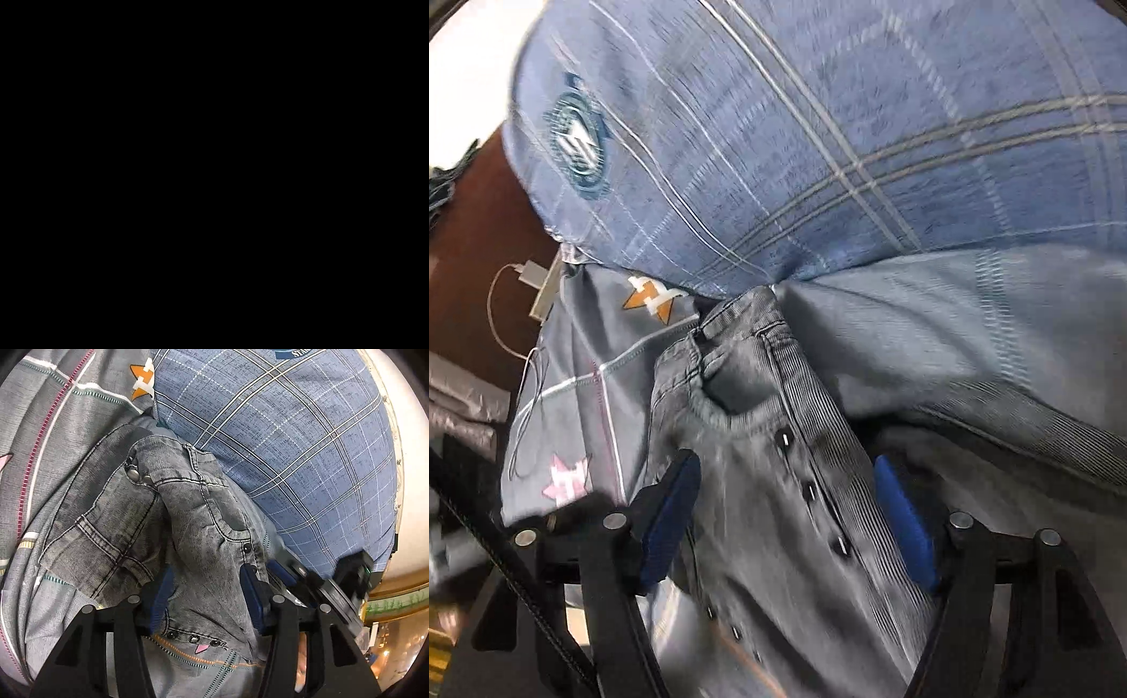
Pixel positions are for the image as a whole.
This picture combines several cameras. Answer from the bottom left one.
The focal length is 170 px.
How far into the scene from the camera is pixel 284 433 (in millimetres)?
227

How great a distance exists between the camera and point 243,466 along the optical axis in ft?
0.954

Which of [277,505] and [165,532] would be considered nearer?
[165,532]

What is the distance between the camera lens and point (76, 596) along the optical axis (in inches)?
4.69

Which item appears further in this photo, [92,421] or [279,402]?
[279,402]

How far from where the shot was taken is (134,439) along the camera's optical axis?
203 mm

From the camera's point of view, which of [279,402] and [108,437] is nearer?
[108,437]

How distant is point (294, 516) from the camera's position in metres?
0.353

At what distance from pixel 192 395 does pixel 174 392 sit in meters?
0.032

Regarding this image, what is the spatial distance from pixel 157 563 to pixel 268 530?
10.73 inches

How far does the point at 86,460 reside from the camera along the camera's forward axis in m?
0.145

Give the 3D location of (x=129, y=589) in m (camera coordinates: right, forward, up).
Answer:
(-0.084, 0.156, -0.071)

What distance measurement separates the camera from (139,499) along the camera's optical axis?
18.6 cm

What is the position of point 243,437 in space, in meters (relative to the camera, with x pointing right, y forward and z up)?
(0.062, 0.247, 0.147)

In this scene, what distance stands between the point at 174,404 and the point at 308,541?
462 mm

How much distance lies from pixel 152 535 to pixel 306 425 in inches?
11.70

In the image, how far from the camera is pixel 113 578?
149 millimetres
